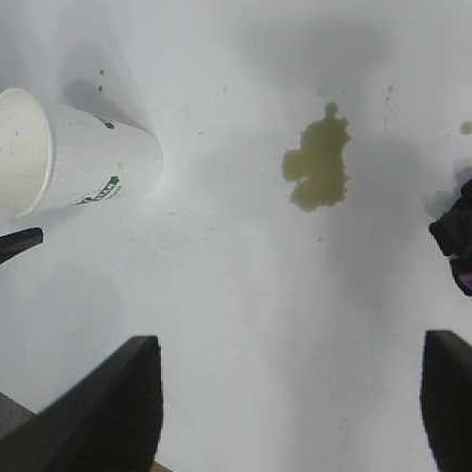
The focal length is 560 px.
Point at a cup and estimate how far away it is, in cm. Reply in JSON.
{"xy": [56, 156], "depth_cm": 33.6}
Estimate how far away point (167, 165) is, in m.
0.460
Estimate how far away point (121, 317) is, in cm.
48.6
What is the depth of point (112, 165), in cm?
39.6
